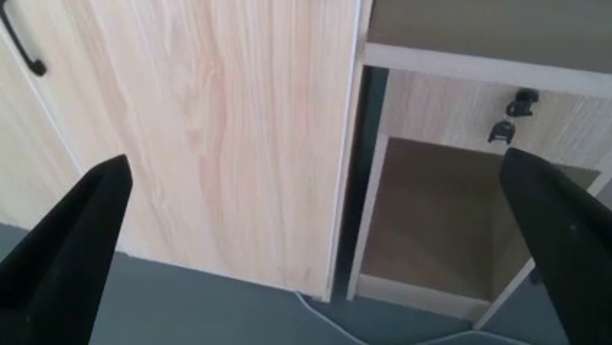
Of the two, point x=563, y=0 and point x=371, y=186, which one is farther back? Point x=371, y=186
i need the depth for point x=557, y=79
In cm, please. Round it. About 49 centimeters
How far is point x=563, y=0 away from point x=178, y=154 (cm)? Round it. About 52 centimeters
